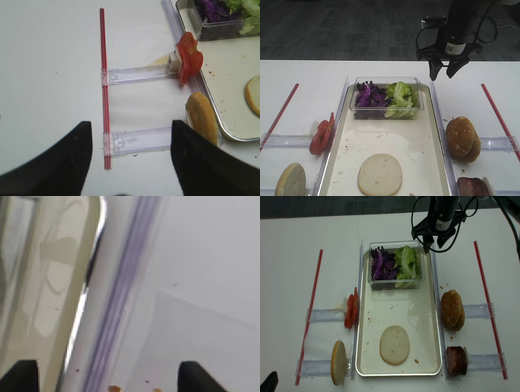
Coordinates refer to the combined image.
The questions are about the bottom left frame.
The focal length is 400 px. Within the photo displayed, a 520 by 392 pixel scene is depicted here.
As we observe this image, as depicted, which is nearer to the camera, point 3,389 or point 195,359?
point 3,389

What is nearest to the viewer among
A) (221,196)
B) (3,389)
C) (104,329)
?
(3,389)

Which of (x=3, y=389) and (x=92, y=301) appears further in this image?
(x=92, y=301)

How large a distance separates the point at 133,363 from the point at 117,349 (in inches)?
0.51

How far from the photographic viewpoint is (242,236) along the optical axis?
21.5 centimetres

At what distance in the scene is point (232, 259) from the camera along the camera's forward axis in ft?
0.716

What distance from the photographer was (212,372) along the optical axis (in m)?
0.236

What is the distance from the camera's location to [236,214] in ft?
0.694

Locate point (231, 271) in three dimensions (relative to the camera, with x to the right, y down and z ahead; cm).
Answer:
(5.5, -1.3, 22.0)

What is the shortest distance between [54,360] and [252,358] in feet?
0.373

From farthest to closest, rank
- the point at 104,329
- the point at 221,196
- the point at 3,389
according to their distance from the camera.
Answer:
the point at 104,329 > the point at 221,196 > the point at 3,389

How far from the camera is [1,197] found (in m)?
0.158

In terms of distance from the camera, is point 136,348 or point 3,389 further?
point 136,348

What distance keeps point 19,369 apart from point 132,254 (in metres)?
0.121

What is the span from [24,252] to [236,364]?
0.447 feet

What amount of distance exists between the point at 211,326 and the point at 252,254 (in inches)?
1.77

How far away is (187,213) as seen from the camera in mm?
211

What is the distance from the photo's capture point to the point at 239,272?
0.220 metres

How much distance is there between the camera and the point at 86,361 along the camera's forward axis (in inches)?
9.22

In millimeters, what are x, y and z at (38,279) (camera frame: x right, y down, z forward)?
(-51, -8, 219)

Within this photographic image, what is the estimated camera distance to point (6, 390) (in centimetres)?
9.6

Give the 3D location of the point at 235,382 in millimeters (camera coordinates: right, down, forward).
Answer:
(61, 51, 238)

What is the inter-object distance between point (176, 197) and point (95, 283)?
0.208 ft
